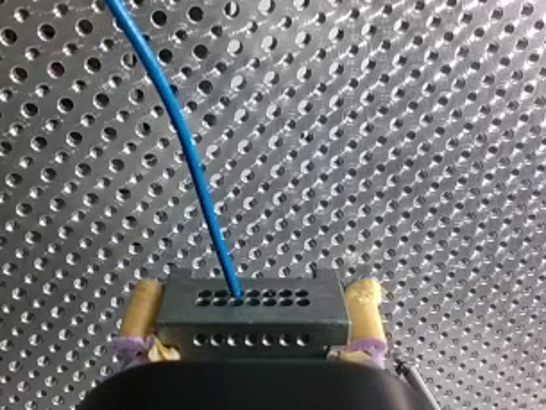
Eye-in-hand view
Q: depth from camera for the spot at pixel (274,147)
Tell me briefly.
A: The depth of the spot at pixel (274,147) is 34.4 cm.
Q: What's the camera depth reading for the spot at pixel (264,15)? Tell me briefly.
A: The depth of the spot at pixel (264,15) is 30.8 cm.
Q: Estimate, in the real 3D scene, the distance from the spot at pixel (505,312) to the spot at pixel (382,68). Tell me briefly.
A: The spot at pixel (505,312) and the spot at pixel (382,68) are 24.3 cm apart.
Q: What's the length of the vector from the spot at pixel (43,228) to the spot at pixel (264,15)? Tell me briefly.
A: Straight-line distance, the spot at pixel (43,228) to the spot at pixel (264,15): 18.6 cm.
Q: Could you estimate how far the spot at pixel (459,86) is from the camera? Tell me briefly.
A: The spot at pixel (459,86) is at a depth of 35.6 cm.
